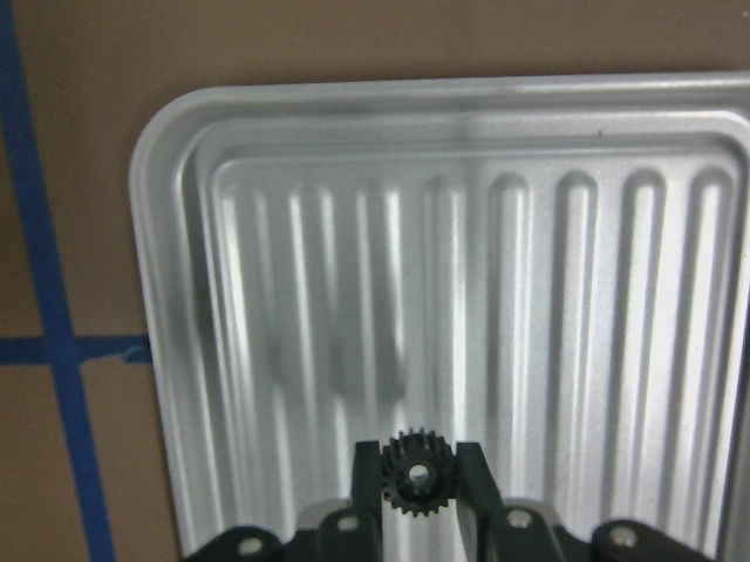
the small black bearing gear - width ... 0.7 inches
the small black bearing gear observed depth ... 5.7 inches
